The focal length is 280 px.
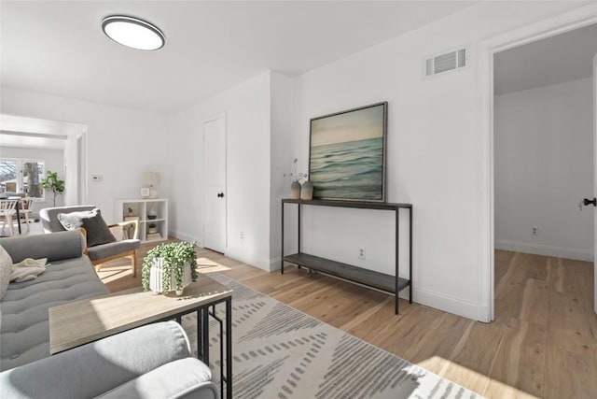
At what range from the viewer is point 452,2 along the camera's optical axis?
2.14 m

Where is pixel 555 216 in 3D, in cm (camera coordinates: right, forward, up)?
(372, 401, -24)

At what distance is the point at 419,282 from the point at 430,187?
0.87 metres

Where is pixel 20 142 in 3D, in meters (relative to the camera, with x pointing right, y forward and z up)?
(-8.09, 8.06, 1.65)

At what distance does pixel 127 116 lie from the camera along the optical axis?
5.08 metres

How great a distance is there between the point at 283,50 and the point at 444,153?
190cm

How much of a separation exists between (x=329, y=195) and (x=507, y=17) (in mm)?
2062

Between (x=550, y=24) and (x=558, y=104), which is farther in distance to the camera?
(x=558, y=104)

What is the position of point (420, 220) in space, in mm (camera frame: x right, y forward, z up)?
(1103, 2514, -186)

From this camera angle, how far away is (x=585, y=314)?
89.1 inches

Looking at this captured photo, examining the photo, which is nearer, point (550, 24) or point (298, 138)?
point (550, 24)

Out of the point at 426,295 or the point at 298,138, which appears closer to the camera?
the point at 426,295

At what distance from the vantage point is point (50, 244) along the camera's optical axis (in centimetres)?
219

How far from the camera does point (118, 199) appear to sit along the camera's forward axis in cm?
498

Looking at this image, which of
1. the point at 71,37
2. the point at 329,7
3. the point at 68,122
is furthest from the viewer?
the point at 68,122

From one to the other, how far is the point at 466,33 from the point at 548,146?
9.67 feet

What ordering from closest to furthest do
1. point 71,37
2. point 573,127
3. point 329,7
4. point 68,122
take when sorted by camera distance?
point 329,7, point 71,37, point 573,127, point 68,122

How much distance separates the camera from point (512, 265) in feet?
11.9

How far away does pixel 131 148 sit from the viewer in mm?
5152

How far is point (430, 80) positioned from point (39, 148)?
473 inches

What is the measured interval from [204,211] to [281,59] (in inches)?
108

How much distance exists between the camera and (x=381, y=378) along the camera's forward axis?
61.4 inches

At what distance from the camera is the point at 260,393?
145cm
